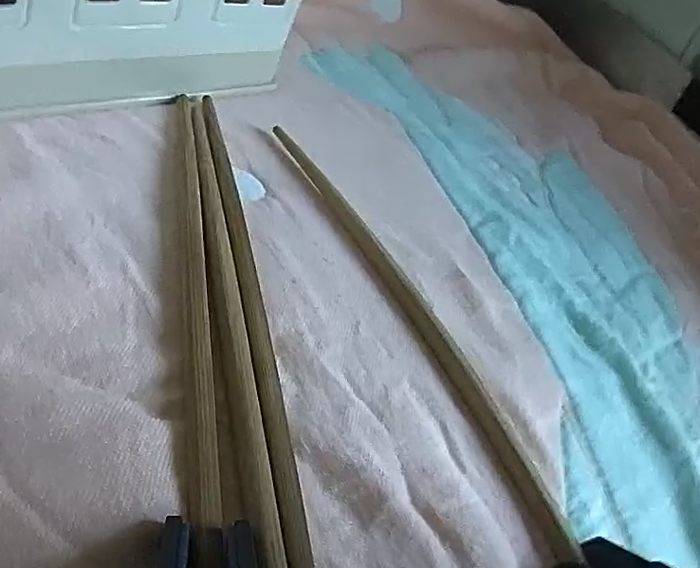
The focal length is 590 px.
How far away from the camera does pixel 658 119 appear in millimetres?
474

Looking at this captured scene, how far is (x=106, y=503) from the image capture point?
111 mm

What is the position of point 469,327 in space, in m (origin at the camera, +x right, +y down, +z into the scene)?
(0.044, 0.015, 0.211)

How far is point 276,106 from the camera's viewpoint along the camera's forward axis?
0.28m

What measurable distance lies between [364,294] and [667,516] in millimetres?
149

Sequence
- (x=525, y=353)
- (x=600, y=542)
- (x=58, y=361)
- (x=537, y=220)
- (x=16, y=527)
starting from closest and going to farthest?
(x=16, y=527) → (x=58, y=361) → (x=600, y=542) → (x=525, y=353) → (x=537, y=220)

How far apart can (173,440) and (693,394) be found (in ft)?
0.87

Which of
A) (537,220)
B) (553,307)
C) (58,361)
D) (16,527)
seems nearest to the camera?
(16,527)

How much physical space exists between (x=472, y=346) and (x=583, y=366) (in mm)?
61

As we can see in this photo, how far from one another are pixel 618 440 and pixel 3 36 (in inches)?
10.77

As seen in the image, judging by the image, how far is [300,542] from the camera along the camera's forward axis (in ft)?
0.40

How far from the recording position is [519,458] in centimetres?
17.2

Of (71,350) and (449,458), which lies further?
(449,458)

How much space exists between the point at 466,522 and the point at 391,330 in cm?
6.7

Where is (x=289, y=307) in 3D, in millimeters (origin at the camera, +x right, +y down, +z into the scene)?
(-18, 7, 177)

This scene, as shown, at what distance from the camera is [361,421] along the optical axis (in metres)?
0.16

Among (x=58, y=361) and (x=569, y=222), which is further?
(x=569, y=222)

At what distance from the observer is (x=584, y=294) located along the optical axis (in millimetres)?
272

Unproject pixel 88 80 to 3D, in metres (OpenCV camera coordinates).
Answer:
(-0.097, -0.085, 0.207)

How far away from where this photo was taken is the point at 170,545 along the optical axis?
9.7cm

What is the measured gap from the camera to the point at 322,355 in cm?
16.9

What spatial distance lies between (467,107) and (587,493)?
11.27 inches
